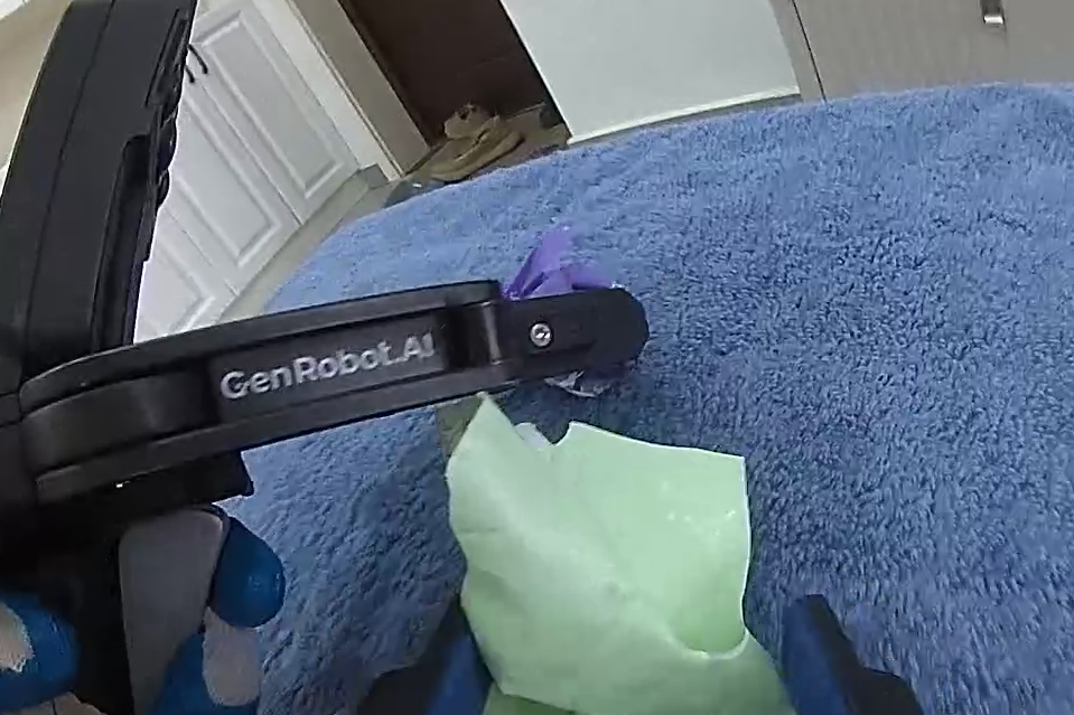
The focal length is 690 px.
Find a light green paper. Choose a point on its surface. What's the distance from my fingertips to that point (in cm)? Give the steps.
Where the fingertips would meet: at (643, 625), depth ≈ 12.9 cm
Light green paper: at (608, 548), depth ≈ 11.1 cm
Forward = object depth - fingertip depth = 11.1 - 12.9 = -1.8 cm
Right of the fingertips ≈ -0.6 cm
Down from the fingertips ≈ -1.8 cm
Straight-line distance = √(forward² + right² + down²) = √((-1.8)² + (-0.6)² + (-1.8)²) = 2.6 cm
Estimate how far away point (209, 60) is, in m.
1.599
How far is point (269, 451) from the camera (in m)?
0.278
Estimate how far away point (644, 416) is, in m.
0.188
